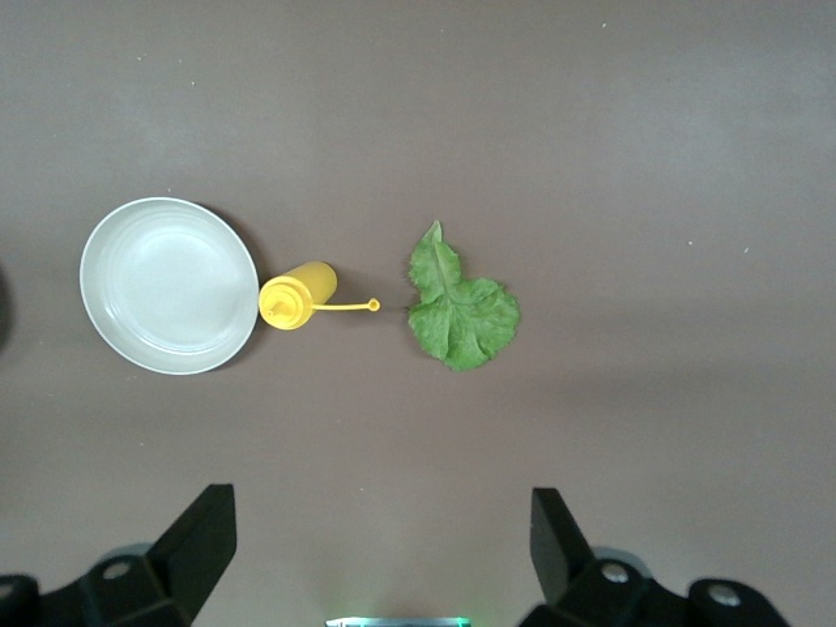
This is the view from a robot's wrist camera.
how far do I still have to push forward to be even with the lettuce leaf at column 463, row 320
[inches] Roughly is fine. 16 in
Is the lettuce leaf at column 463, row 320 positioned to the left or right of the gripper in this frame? right
